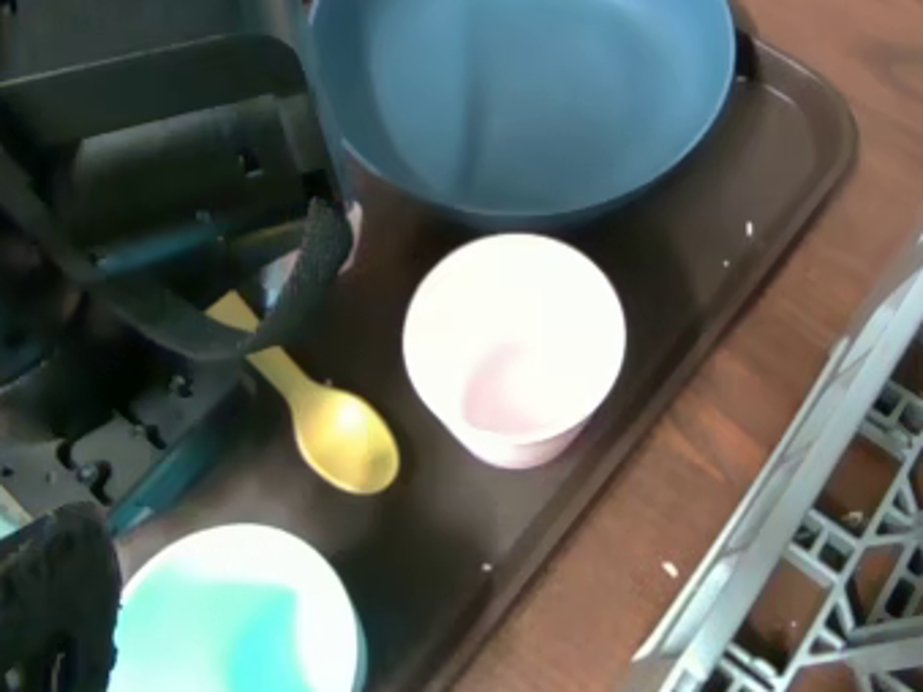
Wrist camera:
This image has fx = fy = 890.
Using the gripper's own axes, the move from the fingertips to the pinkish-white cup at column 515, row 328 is 0.7 cm left, 8.0 cm down and 19.6 cm forward.
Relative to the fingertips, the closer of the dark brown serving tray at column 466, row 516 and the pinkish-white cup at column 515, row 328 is the pinkish-white cup.
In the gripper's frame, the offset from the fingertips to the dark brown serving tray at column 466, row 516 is 2.8 cm left, 17.5 cm down and 20.9 cm forward.
